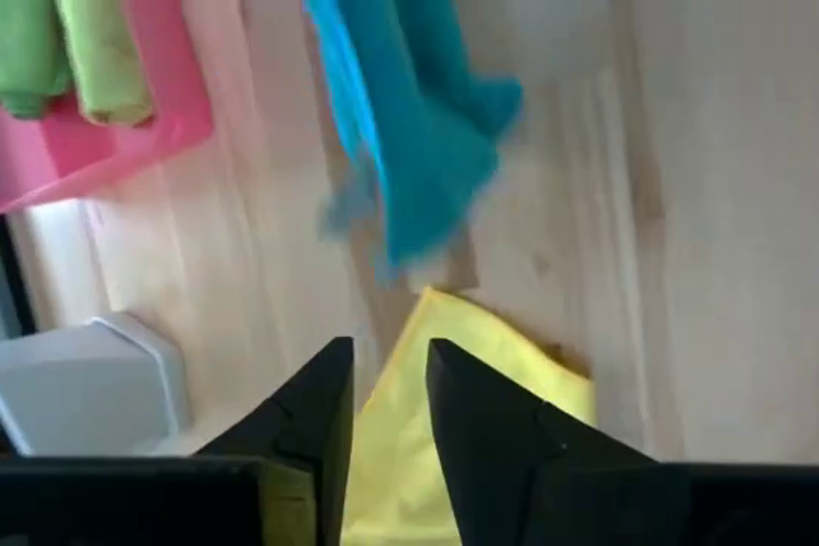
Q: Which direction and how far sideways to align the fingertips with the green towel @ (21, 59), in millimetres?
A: Left: 249mm
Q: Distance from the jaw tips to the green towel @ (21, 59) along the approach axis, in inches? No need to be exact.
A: 11in
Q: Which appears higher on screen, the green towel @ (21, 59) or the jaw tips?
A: The green towel @ (21, 59)
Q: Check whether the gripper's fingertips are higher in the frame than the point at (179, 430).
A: Yes
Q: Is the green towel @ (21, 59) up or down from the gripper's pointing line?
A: Up
